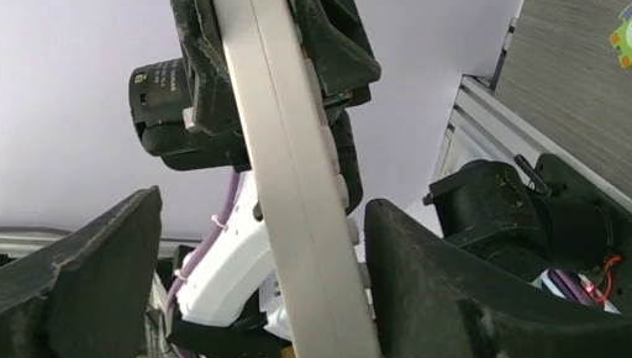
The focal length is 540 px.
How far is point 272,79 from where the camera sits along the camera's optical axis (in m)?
0.132

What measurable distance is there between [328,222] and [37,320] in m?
0.068

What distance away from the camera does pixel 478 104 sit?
698mm

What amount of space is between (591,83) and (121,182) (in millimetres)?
569

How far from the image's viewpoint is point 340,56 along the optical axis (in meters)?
0.170

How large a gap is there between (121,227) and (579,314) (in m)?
0.086

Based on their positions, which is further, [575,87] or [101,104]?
[101,104]

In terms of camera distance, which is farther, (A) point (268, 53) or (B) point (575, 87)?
(B) point (575, 87)

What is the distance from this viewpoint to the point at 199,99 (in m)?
0.174

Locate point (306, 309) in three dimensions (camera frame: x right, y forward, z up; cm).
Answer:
(-0.2, 12.3, -2.9)

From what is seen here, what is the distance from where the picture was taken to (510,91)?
63.5cm

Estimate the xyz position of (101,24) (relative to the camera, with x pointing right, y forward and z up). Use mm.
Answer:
(-257, 610, 186)

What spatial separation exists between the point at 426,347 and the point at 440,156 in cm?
71.5

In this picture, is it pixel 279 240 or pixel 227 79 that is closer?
pixel 279 240

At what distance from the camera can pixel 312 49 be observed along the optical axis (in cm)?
15.9

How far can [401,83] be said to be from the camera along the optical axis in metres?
0.724

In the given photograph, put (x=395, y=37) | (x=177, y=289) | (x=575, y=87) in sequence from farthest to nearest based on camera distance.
(x=395, y=37), (x=575, y=87), (x=177, y=289)

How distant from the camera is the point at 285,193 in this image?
12.7 centimetres

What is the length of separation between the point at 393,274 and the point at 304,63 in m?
0.055

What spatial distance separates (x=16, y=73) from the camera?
0.619m

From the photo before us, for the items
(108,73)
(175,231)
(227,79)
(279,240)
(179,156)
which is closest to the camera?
(279,240)

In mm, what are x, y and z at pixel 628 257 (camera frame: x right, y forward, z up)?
(248, 449, -62)

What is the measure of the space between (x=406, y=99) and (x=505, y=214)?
0.349 meters
